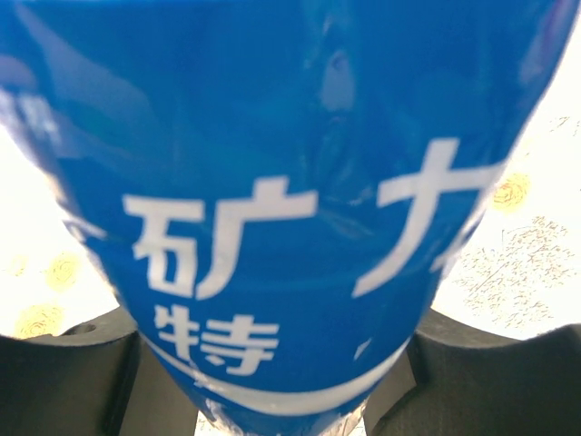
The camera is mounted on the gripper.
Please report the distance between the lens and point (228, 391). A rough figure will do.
0.07 m, roughly.
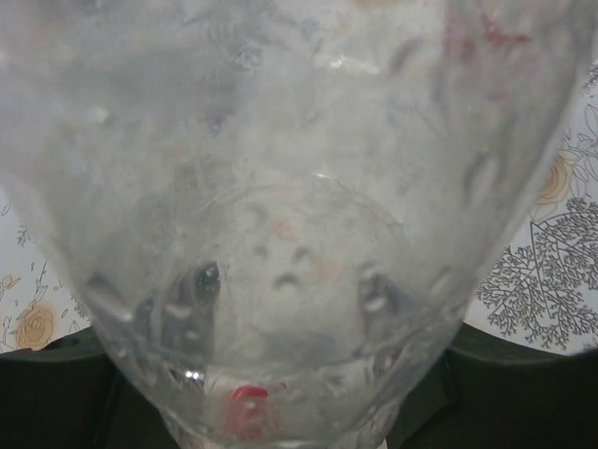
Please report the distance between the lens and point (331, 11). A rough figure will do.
0.28 m, roughly.
